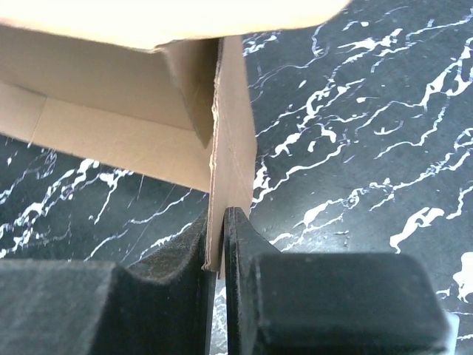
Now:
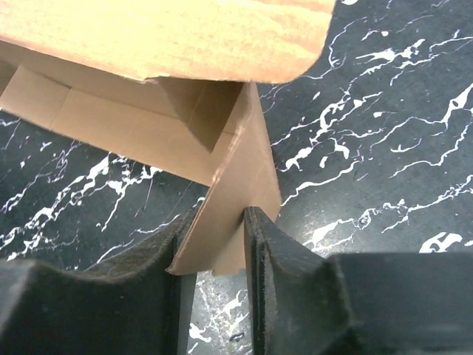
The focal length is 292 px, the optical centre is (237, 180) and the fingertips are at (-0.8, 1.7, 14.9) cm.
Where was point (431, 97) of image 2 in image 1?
[410, 83]
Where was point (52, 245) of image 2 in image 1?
[44, 241]
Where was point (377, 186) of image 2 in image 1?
[363, 166]
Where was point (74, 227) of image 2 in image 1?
[65, 221]
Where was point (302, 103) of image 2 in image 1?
[289, 91]
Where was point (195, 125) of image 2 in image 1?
[194, 112]
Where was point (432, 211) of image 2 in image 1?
[416, 188]
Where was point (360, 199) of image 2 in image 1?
[348, 180]
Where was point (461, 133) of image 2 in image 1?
[438, 114]
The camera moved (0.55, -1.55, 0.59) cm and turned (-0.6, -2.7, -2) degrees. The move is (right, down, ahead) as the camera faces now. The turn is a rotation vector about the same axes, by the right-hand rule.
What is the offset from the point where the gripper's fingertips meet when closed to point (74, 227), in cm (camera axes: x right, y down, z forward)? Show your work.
Same point in image 1: (65, 221)
Lens distortion: small
Without the rotation = (65, 221) rotated by (0.6, 2.7, 2) degrees = (82, 211)
Parallax in y = 211 − 227 = -16 px
Pixels from centre = 211 − 180 = 31 px
Depth = (focal length × move down − pixels from centre × move ahead) ÷ parallax = (292 × (-1.55) − 31 × 0.59) ÷ (-16) = (-452.6 − 18.29) ÷ (-16) = -470.89 ÷ (-16) = 29.4 cm
Right of the camera ≈ -16.6 cm
Down from the camera ≈ 4.8 cm
Offset = (right, down, depth) − fingertips = (-16.6, 4.8, 29.4) − (-0.8, 1.7, 14.9) = (-15.8, 3.1, 14.5) cm
Is that point where the fingertips would close? no
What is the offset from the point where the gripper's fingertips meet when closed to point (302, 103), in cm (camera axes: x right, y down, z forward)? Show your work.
Same point in image 1: (289, 91)
Lens distortion: small
Without the rotation = (289, 91) rotated by (0.6, 2.7, 2) degrees = (307, 89)
Parallax in y = 89 − 103 = -14 px
Pixels from centre = 89 − 180 = -91 px
Depth = (focal length × move down − pixels from centre × move ahead) ÷ parallax = (292 × (-1.55) − (-91) × 0.59) ÷ (-14) = (-452.6 − (-53.69)) ÷ (-14) = -398.91 ÷ (-14) = 28.5 cm
Right of the camera = (x − centre x) × depth ÷ focal length = (302 − 237) × 28.5 ÷ 292 = 6.3 cm
Down from the camera = (y − centre y) × depth ÷ focal length = (103 − 180) × 28.5 ÷ 292 = -7.5 cm
Offset = (right, down, depth) − fingertips = (6.3, -7.5, 28.5) − (-0.8, 1.7, 14.9) = (7.1, -9.2, 13.6) cm
Is that point where the fingertips would close? no
